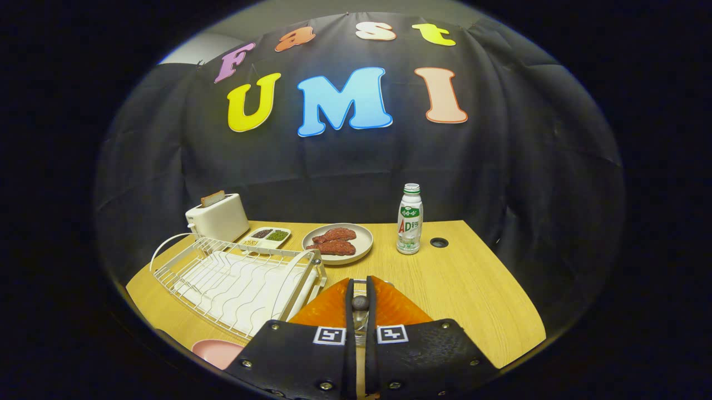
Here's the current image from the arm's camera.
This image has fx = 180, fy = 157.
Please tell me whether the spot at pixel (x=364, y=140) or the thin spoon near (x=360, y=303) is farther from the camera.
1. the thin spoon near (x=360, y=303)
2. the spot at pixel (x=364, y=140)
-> 2. the spot at pixel (x=364, y=140)
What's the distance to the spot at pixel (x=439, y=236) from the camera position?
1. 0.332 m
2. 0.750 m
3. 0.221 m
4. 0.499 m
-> 4. 0.499 m
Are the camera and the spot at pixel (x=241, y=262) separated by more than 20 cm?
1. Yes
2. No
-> 1. Yes
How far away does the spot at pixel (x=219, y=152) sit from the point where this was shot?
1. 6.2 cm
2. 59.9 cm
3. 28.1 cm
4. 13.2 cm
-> 2. 59.9 cm
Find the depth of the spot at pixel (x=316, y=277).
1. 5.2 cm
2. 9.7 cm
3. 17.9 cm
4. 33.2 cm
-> 4. 33.2 cm
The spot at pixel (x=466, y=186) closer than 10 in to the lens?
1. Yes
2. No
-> 2. No
